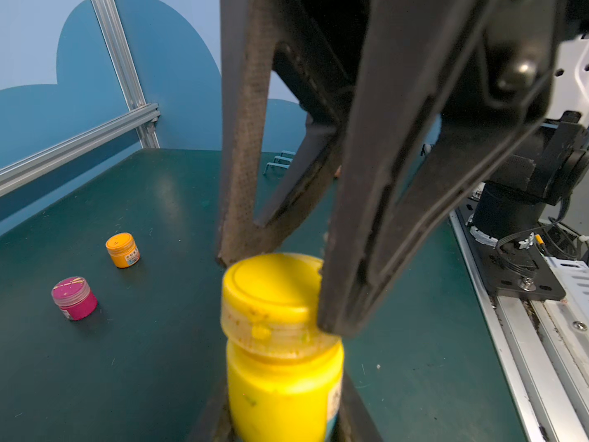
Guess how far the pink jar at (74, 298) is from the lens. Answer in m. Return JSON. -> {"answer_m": 0.291}
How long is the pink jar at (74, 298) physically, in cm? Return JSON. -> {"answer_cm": 4.4}
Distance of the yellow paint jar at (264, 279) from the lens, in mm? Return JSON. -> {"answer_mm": 73}
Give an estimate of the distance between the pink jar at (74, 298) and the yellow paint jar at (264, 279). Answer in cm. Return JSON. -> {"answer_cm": 31.0}
